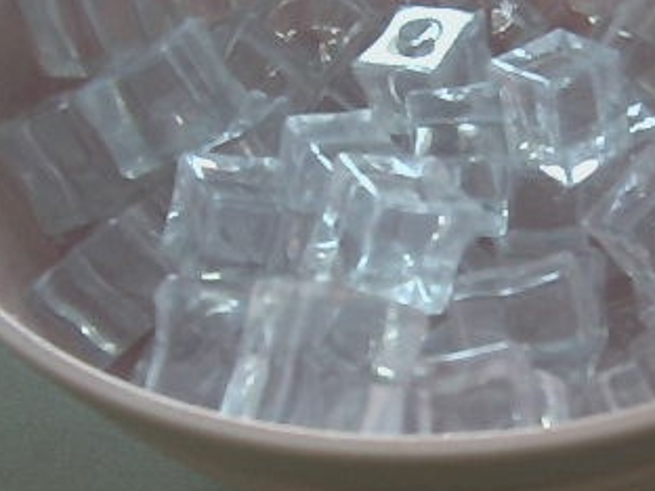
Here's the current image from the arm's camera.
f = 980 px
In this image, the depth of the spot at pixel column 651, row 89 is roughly 22.0 centimetres.
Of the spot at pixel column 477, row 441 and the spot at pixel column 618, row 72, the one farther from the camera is the spot at pixel column 618, row 72.
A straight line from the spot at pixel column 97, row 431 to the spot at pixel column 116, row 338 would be 6.6 centimetres long.
